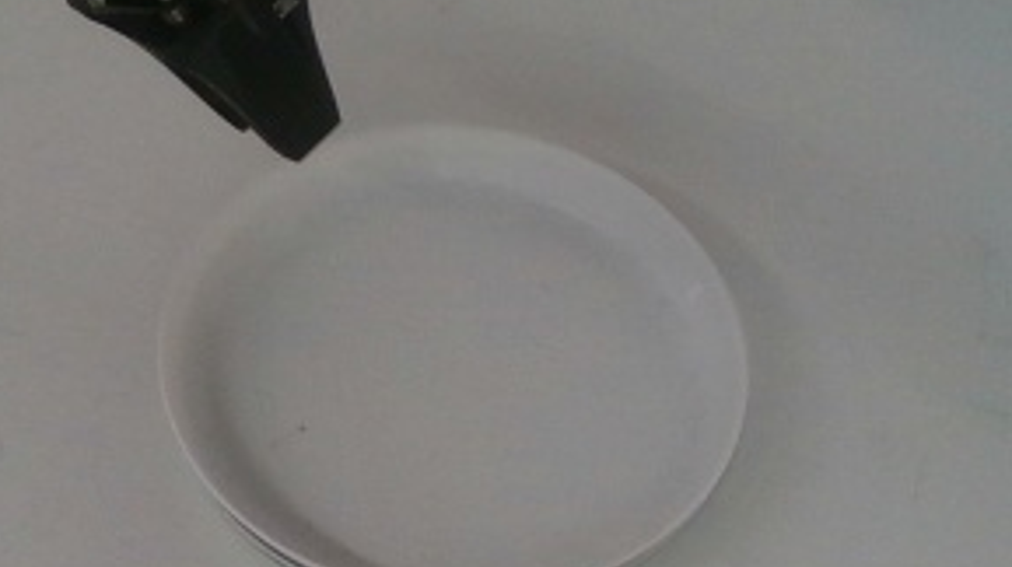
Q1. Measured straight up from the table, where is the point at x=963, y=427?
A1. about 0.0cm

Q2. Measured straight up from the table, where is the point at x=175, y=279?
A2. about 1.7cm

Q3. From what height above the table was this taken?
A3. about 44.1cm

